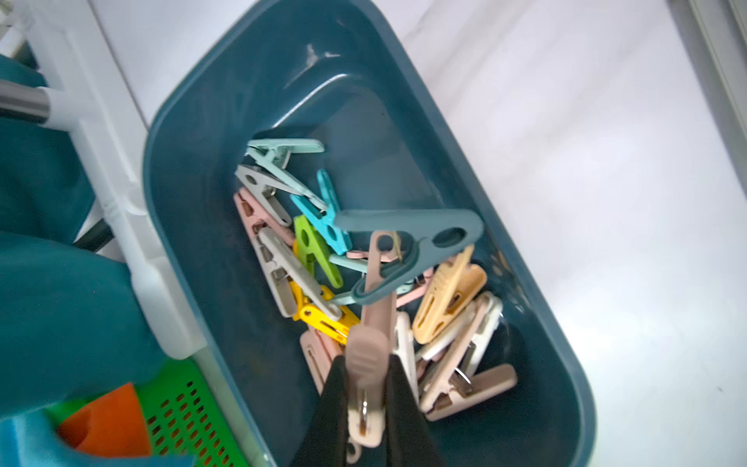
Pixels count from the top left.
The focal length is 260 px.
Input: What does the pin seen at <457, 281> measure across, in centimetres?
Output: I'd say 2.5 cm.
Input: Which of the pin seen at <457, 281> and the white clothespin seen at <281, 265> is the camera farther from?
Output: That would be the white clothespin.
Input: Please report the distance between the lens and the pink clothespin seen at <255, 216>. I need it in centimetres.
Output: Roughly 19.0 cm from the viewpoint.
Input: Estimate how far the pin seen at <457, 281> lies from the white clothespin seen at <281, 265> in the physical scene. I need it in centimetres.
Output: That's roughly 11.3 cm.
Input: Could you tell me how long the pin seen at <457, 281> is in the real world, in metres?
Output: Roughly 0.054 m.
